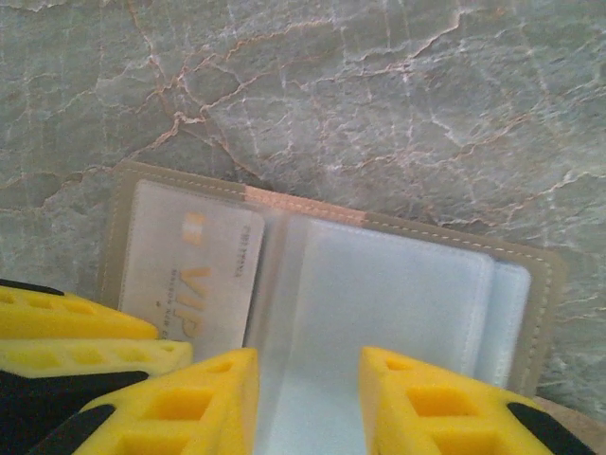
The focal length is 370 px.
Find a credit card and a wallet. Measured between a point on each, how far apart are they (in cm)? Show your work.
Credit card: at (194, 244), depth: about 14.0 cm
Wallet: at (230, 265), depth: about 13.5 cm
Difference in the image plane: about 1.7 cm
Depth difference = 14.0 - 13.5 = 0.5 cm
Distance = sqrt(difference in the image plane^2 + depth difference^2) = sqrt(1.7^2 + 0.5^2) = 1.8 cm
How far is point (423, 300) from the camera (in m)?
0.108
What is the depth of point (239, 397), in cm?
7.1
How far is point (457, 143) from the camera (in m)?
0.114
